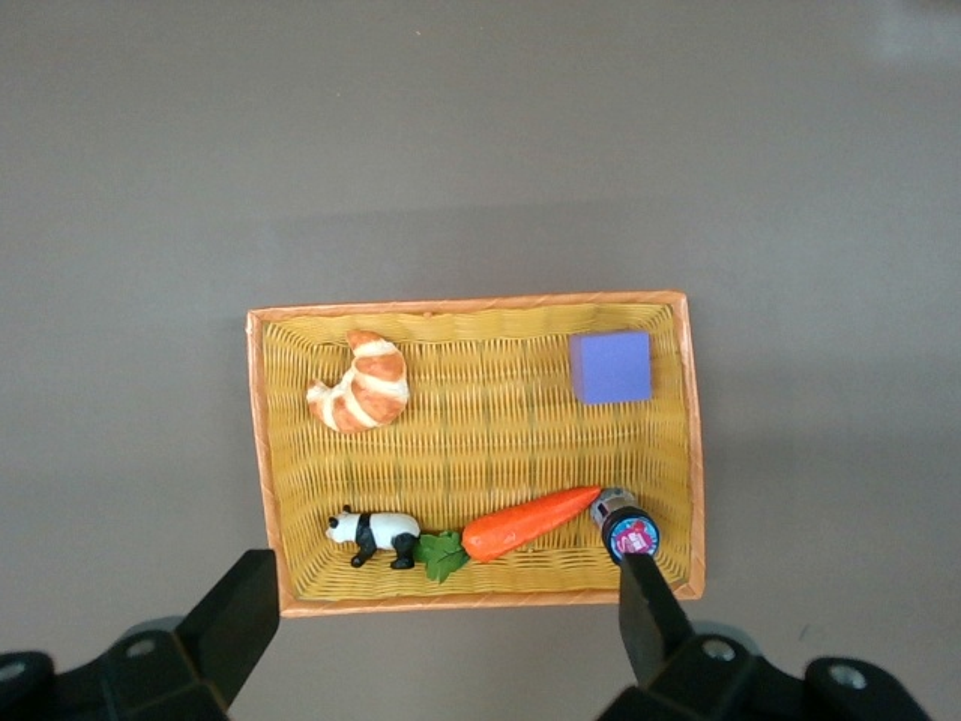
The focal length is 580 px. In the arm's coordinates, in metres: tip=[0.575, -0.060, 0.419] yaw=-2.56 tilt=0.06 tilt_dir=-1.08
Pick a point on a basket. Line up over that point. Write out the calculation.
Basket: pixel (496, 434)
Going straight down, the gripper lands at: (473, 418)
Offset right in the image ≈ 0.021 m
Offset up in the image ≈ -0.017 m
Image right, in the arm's axes = (cos(yaw), sin(yaw)) = (cos(-2.56), sin(-2.56)) = (-0.836, -0.549)
Image up, in the arm's axes = (-sin(yaw), cos(yaw)) = (0.549, -0.836)
Move = offset right × image right + offset up × image up = 0.021 × (-0.836, -0.549) + (-0.017) × (0.549, -0.836) = (-0.027, 0.003) m
Goal = tip + move = (0.575, -0.060) + (-0.027, 0.003) = (0.548, -0.057) m
Distance to move = √((-0.027)² + 0.003²) = 0.027 m
Already lined up (within 0.02 m)? 0.027 ≥ 0.02, so no
